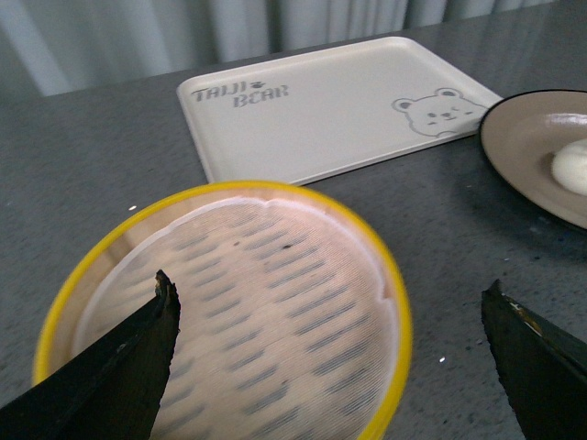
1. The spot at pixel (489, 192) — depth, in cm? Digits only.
36.9
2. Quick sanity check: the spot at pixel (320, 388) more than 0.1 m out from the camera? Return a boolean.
True
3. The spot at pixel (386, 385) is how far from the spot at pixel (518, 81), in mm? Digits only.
516
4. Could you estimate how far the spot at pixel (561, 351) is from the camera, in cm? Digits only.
7.4
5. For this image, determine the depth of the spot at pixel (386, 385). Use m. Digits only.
0.194
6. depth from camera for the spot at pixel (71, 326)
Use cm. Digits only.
22.6
